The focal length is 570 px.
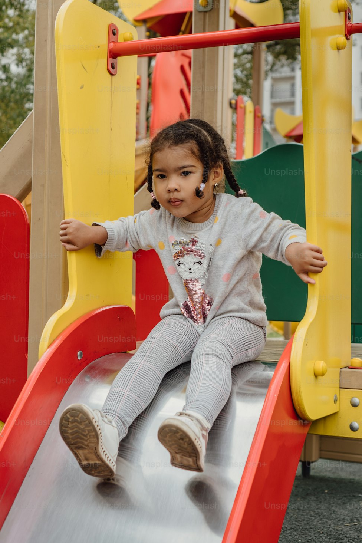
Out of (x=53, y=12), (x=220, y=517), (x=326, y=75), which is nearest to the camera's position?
(x=220, y=517)

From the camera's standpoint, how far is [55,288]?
6.96 feet

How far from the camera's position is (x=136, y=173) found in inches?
192

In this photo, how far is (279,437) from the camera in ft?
4.45

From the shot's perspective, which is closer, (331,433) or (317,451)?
(331,433)

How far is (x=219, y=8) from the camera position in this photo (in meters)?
2.36

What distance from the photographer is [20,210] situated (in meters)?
2.13

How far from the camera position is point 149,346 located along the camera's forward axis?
1594 millimetres

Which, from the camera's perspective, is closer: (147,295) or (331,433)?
(331,433)

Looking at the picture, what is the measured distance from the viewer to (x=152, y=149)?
1.73m

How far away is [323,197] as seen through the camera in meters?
1.53

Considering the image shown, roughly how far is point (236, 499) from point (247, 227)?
786 mm

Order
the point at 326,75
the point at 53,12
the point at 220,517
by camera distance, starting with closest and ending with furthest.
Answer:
the point at 220,517
the point at 326,75
the point at 53,12

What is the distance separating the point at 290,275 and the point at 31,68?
23.1ft

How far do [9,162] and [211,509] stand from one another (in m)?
1.59

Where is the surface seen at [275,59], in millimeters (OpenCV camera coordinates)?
(1648, -3694, 9952)

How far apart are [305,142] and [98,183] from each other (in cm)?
73

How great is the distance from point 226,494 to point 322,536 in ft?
3.93

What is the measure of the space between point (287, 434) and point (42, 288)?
1.12m

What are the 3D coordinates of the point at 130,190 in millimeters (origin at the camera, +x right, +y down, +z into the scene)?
(-183, -292, 2065)

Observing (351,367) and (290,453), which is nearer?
(290,453)

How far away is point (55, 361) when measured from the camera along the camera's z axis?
159cm

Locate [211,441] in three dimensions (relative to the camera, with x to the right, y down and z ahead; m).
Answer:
(0.07, 0.41, 1.40)
